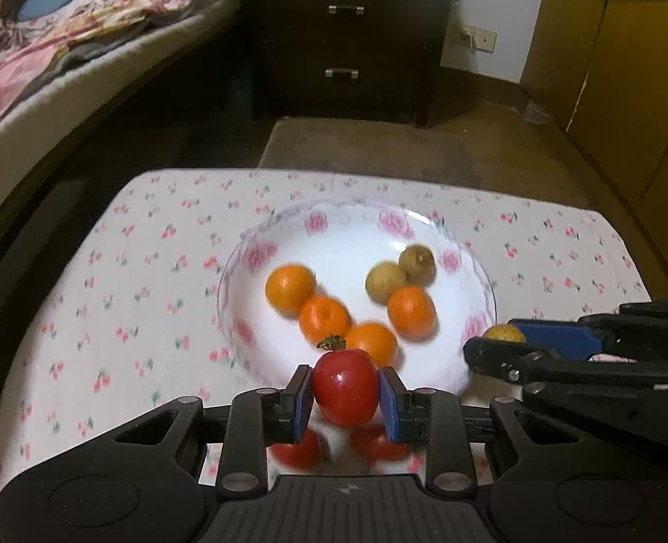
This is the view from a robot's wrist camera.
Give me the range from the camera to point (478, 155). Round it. Around 98 cm.
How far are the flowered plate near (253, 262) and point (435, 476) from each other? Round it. Around 22 cm.
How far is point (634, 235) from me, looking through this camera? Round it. Around 66 cm.
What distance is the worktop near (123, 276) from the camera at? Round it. Around 27 cm.
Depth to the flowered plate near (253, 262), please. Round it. Around 26 cm.
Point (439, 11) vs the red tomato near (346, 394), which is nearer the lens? The red tomato near (346, 394).
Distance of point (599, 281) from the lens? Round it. Around 29 cm.
